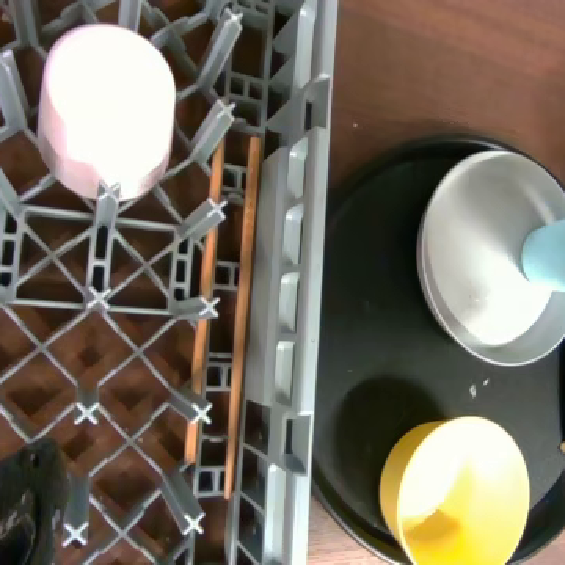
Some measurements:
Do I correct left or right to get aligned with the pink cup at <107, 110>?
left
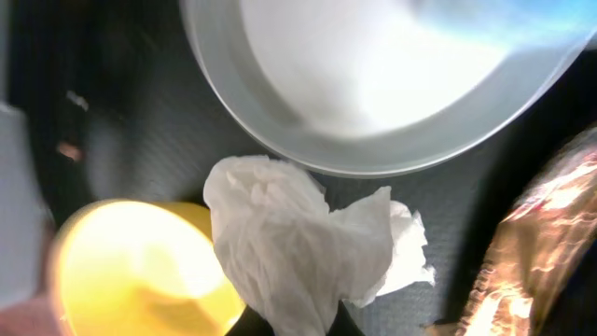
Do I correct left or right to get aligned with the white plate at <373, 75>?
right
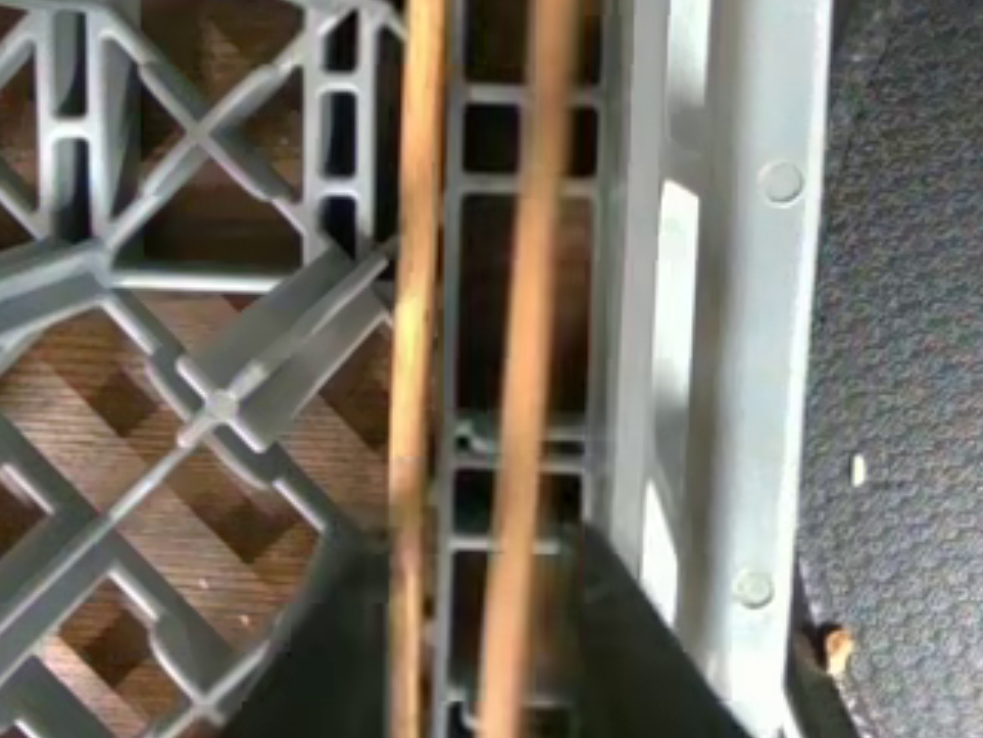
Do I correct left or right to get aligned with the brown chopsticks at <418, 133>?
left
